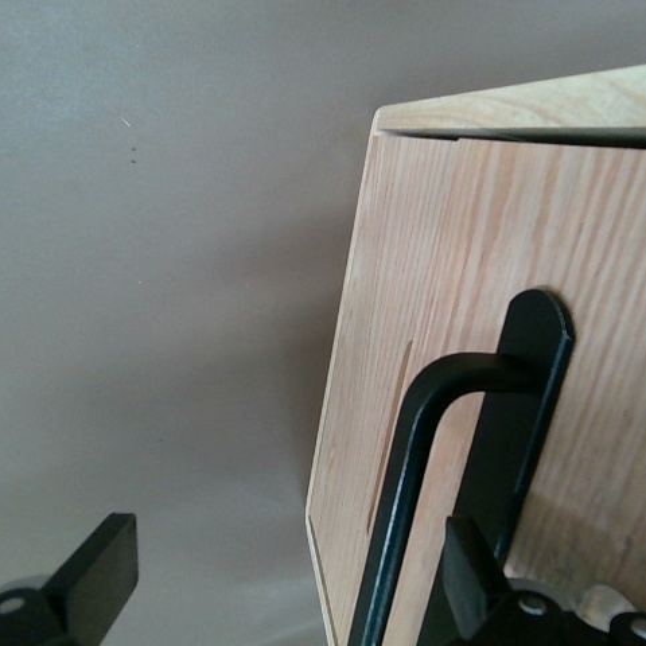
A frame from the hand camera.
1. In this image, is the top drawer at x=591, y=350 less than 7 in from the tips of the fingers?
Yes.
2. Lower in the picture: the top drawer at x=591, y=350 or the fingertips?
The fingertips.
